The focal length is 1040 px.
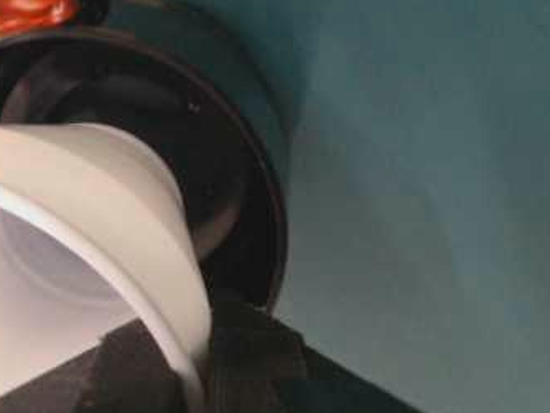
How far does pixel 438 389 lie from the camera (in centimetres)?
25.8

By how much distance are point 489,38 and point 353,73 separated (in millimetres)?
31

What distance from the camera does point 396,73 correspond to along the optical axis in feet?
0.774

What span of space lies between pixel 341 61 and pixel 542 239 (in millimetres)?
64

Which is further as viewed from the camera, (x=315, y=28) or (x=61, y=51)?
(x=315, y=28)

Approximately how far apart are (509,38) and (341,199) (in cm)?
5.2

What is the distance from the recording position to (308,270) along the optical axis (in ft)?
0.819

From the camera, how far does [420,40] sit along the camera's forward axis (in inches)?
9.21

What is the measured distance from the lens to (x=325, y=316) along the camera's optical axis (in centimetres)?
25.3

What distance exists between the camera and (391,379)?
25.8 cm

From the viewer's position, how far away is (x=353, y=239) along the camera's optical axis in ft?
0.811

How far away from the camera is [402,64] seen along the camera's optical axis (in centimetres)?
23.5

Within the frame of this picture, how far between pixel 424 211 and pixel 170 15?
0.078 meters

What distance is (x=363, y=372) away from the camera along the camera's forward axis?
0.257m

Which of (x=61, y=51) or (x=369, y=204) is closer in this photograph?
(x=61, y=51)

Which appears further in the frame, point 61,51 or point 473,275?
point 473,275

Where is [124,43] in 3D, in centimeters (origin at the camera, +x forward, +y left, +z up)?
(17.0, 2.4, 2.6)

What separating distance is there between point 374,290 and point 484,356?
0.108 ft

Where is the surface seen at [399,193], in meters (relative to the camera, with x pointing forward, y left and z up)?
(0.244, -0.029, 0.003)

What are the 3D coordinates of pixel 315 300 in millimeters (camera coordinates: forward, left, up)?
(252, -10, -23)
